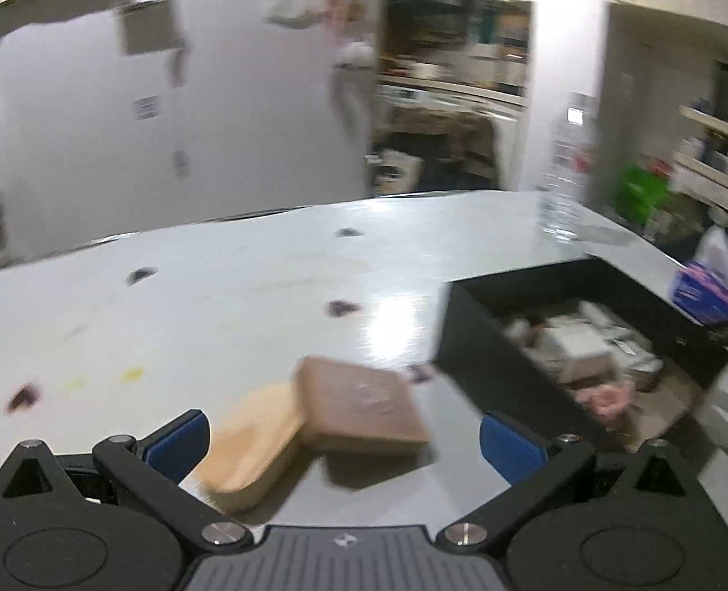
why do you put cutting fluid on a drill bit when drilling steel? It cools and lubricates the bit so it cuts cleaner and lasts longer.
Need depth of the white table at <180, 302> from the camera. Roughly 35.4 centimetres
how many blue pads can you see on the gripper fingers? Two
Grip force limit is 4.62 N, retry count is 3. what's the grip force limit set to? 4.62 N
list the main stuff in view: A white table, a brown block, a tan rounded piece, a black open box with pale items inside, a clear bottle and the gripper.
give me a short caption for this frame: A gripper faces a brown block and a tan piece on a shiny white table, next to a black box.
